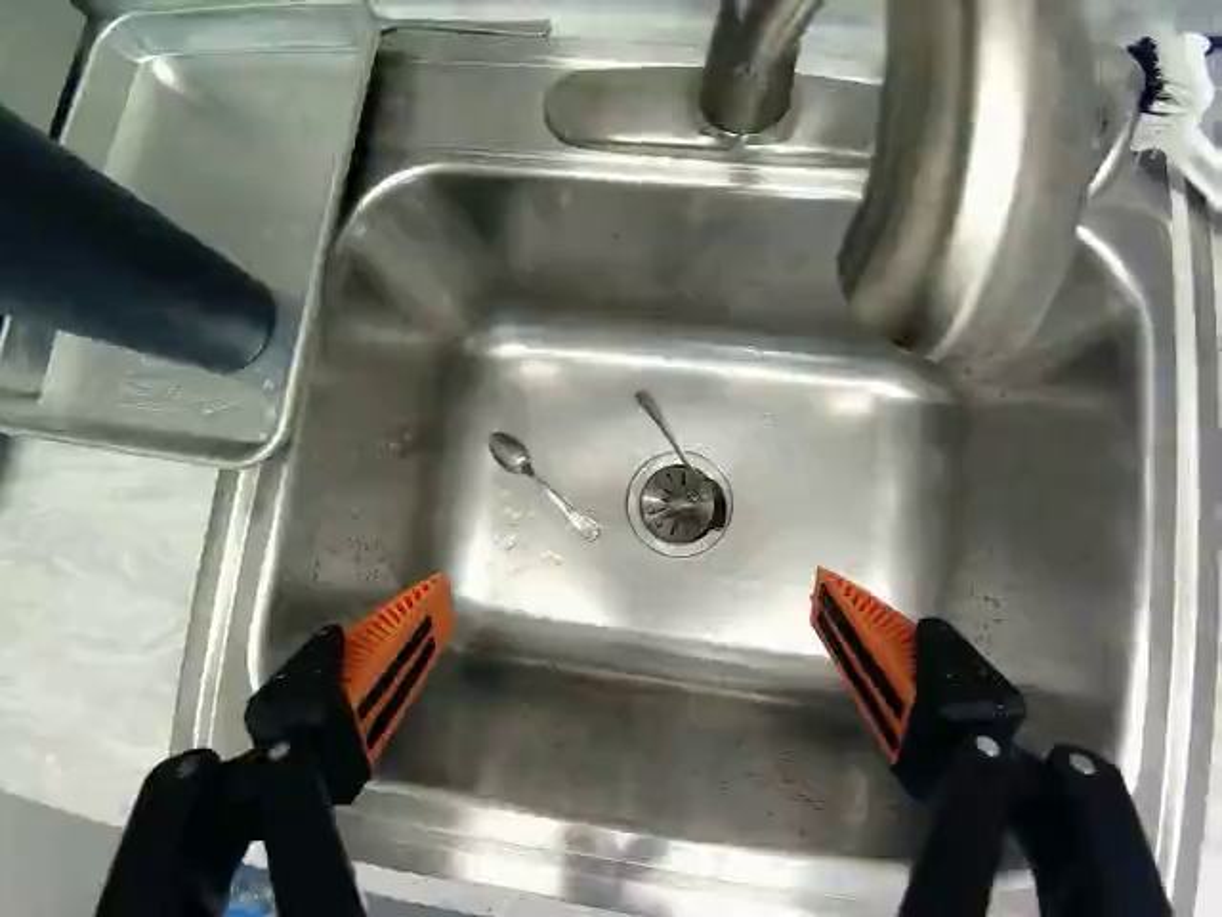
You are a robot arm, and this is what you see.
Looking at the metal tray located at (222, 113) and the faucet located at (957, 249), the camera sits closer to the faucet.
The drain located at (676, 505) is roughly 11cm across.
The depth of the drain located at (676, 505) is 50cm.
